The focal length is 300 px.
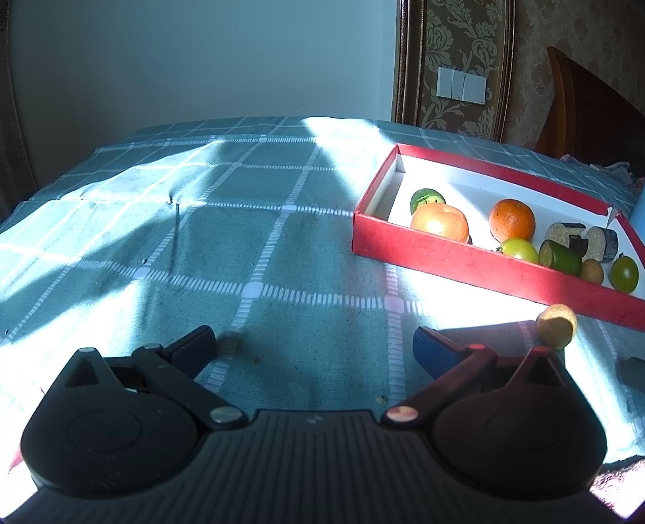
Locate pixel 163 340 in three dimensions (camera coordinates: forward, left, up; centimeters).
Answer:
(15.1, 8.6, -4.9)

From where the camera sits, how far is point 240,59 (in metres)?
0.657

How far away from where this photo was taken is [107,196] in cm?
30.4

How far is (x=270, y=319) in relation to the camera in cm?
16.8

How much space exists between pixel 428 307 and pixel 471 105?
2.720 feet

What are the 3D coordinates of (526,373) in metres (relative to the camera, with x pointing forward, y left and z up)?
(0.069, -0.065, -0.036)

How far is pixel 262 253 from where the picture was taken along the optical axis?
21.6 cm

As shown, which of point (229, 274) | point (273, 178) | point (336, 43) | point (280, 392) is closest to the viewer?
point (280, 392)

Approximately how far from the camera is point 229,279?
0.638ft

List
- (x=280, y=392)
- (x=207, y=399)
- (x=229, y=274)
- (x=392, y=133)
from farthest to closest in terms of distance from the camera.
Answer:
(x=392, y=133)
(x=229, y=274)
(x=280, y=392)
(x=207, y=399)

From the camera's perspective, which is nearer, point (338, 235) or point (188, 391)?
point (188, 391)

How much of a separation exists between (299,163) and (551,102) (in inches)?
43.63

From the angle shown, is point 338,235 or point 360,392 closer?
point 360,392

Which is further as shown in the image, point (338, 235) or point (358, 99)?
point (358, 99)

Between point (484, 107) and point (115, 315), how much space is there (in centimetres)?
99.0

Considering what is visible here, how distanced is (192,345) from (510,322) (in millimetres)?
184

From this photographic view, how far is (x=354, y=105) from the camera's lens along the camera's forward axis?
75.2cm

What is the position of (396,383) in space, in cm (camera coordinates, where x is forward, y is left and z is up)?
(13.5, -4.1, -6.4)

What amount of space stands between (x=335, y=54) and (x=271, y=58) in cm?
16.7

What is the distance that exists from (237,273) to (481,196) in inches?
10.51

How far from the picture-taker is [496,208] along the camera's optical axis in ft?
0.724

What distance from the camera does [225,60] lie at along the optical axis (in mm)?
654

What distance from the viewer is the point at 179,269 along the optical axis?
0.201 metres
